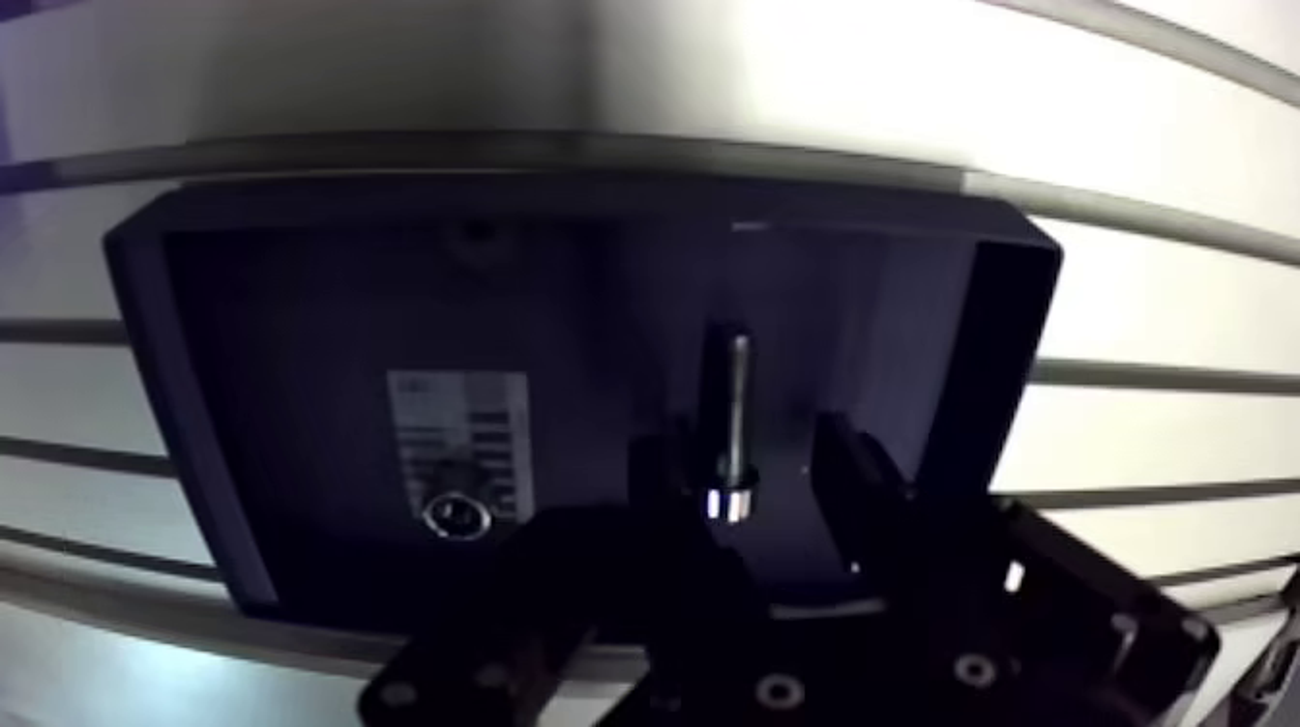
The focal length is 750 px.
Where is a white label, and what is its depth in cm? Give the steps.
Location: (459, 436)
Edges: (397, 446), (529, 446)
Span in pixels = 529 - 397 = 132 px
Actual span: about 3.6 cm
Distance = focal length * actual span / span in pixels = 750 * 3.6 / 132 = 20.5 cm
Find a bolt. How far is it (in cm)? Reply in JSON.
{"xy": [732, 416], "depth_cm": 17.6}
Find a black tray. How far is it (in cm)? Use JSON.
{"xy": [985, 329], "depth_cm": 16.4}
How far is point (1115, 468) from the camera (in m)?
0.21
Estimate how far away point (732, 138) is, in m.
0.16
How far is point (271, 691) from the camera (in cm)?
25.1
